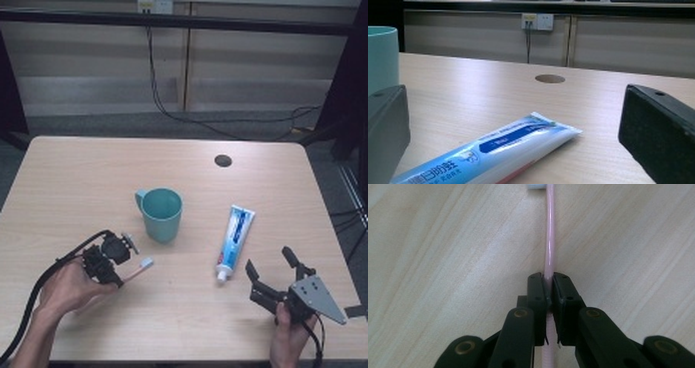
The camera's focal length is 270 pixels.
The toothpaste tube seen at <477, 167> or the point at <399, 1>: which one is farther away from the camera? the point at <399, 1>
How far into the scene is the point at <502, 137>, counting from the camera? Round it. Spell it out. twenty-one centimetres
Find the depth of the point at <458, 140>. Round it. Spell it out. twenty-six centimetres
please estimate depth for the point at <566, 64>
Round it. Spell it out. one hundred fifty-four centimetres
